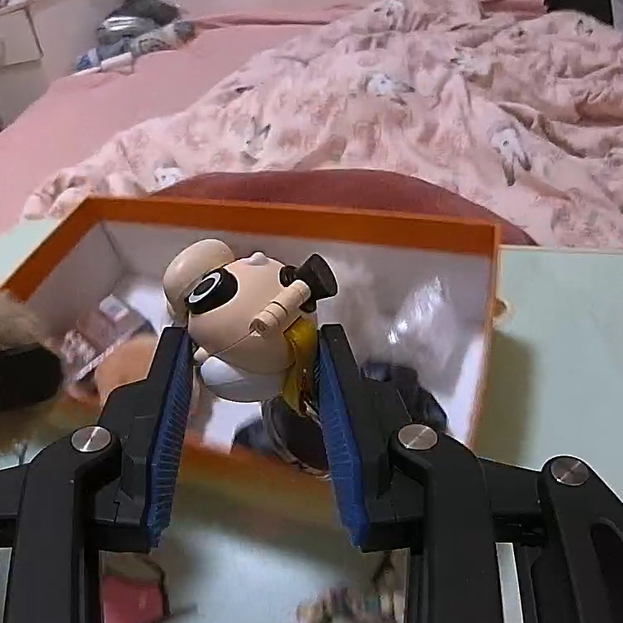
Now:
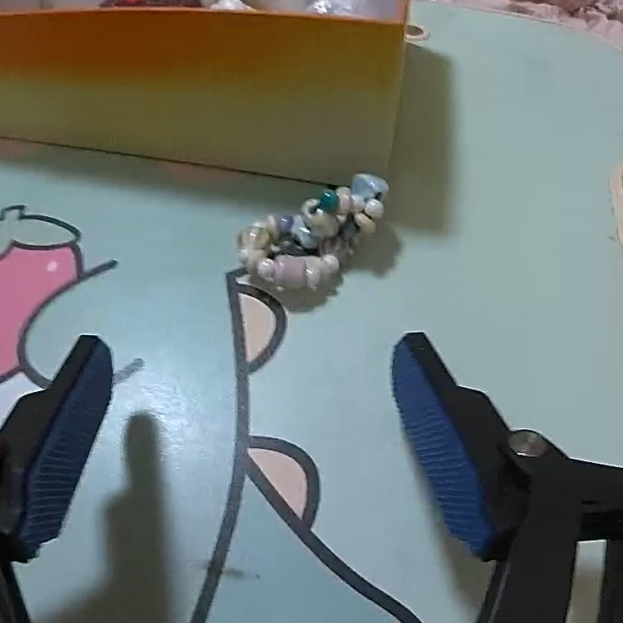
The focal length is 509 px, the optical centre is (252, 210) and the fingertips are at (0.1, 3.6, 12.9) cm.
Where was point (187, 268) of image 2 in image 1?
[256, 622]
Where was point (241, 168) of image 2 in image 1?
[313, 525]
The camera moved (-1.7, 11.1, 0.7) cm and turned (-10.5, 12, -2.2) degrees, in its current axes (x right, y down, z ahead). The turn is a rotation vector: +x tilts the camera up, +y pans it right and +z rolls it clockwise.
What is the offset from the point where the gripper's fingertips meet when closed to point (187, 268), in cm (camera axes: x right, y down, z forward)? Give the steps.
In image 1: (256, 622)
Lens distortion: too large to triangulate
Depth ≈ 16.7 cm
Right of the camera = (x - centre x) * depth / focal length = (187 - 252) * 16.7 / 509 = -2.1 cm
Down from the camera = (y - centre y) * depth / focal length = (268 - 210) * 16.7 / 509 = 1.9 cm
From the fingertips = (right, down, depth) - fingertips = (-2.1, 1.9, 16.7) - (0.1, 3.6, 12.9) = (-2.2, -1.7, 3.8) cm
If I closed now, would that point be between the fingertips? no
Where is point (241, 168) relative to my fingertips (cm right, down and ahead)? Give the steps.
In image 1: (313, 525)
Lens distortion: too large to triangulate
Depth ≈ 19.4 cm
Right of the camera = (x - centre x) * depth / focal length = (241 - 252) * 19.4 / 509 = -0.4 cm
Down from the camera = (y - centre y) * depth / focal length = (168 - 210) * 19.4 / 509 = -1.6 cm
From the fingertips = (right, down, depth) - fingertips = (-0.4, -1.6, 19.4) - (0.1, 3.6, 12.9) = (-0.5, -5.2, 6.5) cm
If I closed now, would that point be between the fingertips? no
